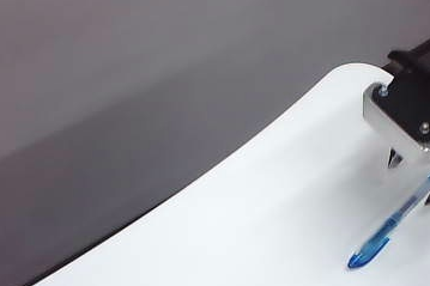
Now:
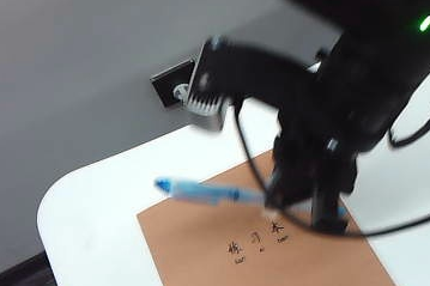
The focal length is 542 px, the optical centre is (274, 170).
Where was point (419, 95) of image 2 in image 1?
[225, 282]
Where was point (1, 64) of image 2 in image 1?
out of view
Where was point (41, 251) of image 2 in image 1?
out of view
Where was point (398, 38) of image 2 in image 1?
moved
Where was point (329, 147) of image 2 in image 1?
moved
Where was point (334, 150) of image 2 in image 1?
moved
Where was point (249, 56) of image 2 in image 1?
moved
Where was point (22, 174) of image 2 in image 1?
out of view
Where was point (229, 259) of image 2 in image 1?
out of view
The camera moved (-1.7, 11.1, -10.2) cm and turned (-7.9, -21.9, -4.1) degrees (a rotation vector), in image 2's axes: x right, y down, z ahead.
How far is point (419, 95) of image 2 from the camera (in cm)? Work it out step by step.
Same point in image 1: (225, 282)
Lens distortion: small
With the camera's turn undone = (225, 282) rotated by (7.9, 21.9, 4.1) degrees = (431, 211)
Shift in y = 211 - 95 = 116 px
Pixels from centre = 211 - 170 = 41 px
Depth = (focal length × move down - pixels from centre × move ahead) / shift = (542 × 11.1 - 41 × (-10.2)) / 116 = (6016.2 - (-418.2)) / 116 = 6434.4 / 116 = 55.5 cm
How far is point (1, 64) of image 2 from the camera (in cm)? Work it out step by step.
Same point in image 1: out of view, so can't triangulate
Depth by eye ≈ 80.1 cm
